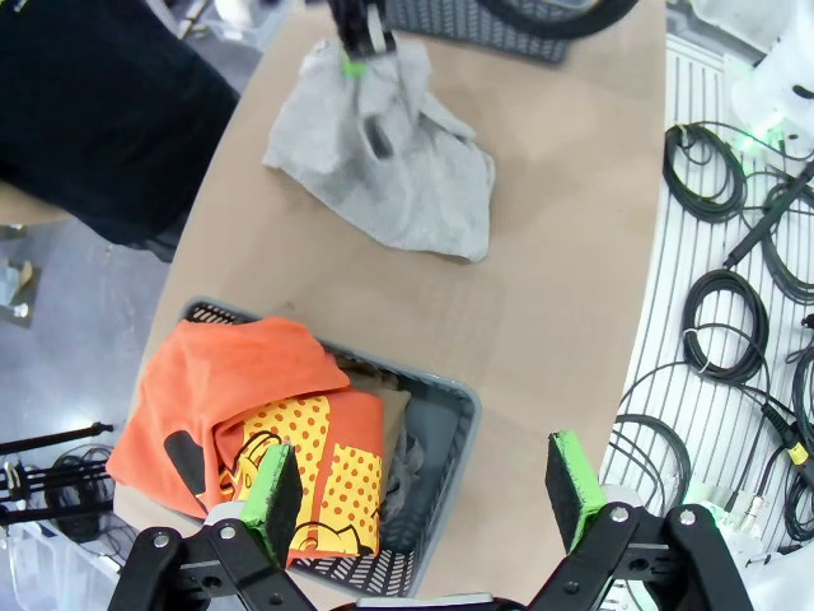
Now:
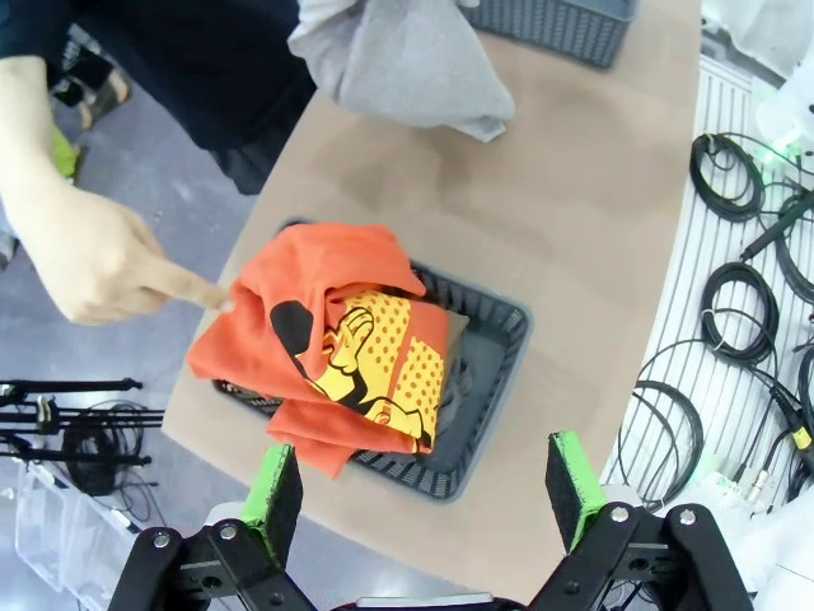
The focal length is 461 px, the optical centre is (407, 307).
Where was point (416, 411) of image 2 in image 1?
[349, 527]
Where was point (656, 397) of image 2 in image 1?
[637, 431]
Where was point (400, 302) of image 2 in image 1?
[315, 406]
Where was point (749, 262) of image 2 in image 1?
[734, 269]
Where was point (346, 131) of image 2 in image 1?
[262, 171]
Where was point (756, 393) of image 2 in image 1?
[746, 413]
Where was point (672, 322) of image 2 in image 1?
[650, 347]
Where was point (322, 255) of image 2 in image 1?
[208, 375]
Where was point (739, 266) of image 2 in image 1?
[723, 274]
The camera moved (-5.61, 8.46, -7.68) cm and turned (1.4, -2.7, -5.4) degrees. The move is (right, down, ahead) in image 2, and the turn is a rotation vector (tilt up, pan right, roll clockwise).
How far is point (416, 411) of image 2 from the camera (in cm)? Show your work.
Match in image 1: (349, 527)
Lens distortion: too large to triangulate
Depth ≈ 41.4 cm
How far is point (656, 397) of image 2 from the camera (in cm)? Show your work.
Match in image 1: (637, 431)
Lens distortion: too large to triangulate
Depth ≈ 66.4 cm
